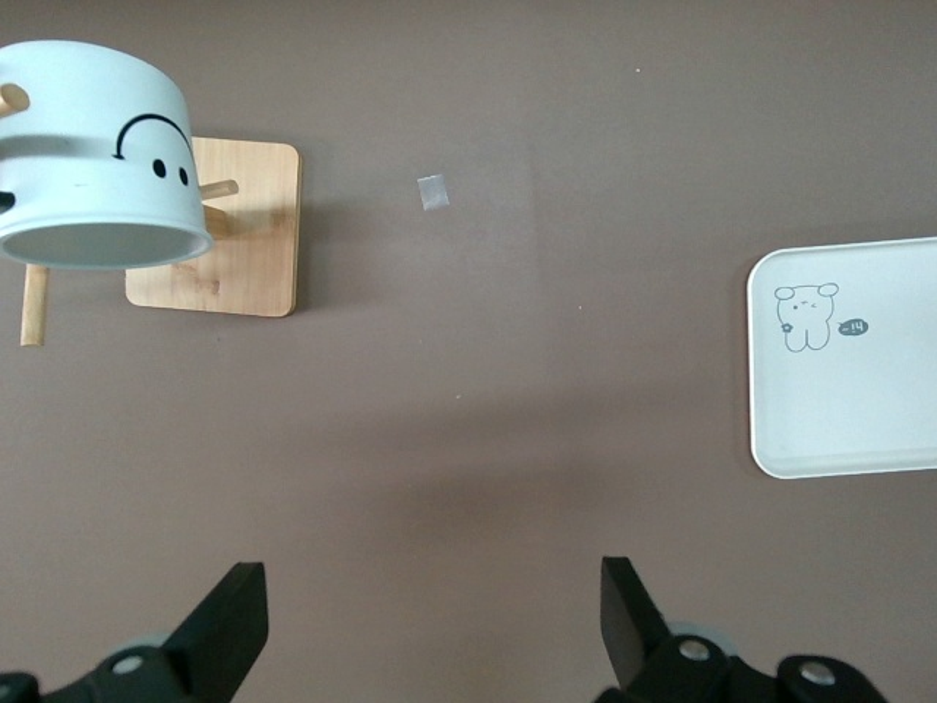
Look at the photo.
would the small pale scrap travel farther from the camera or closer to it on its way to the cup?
closer
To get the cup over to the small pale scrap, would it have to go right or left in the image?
right
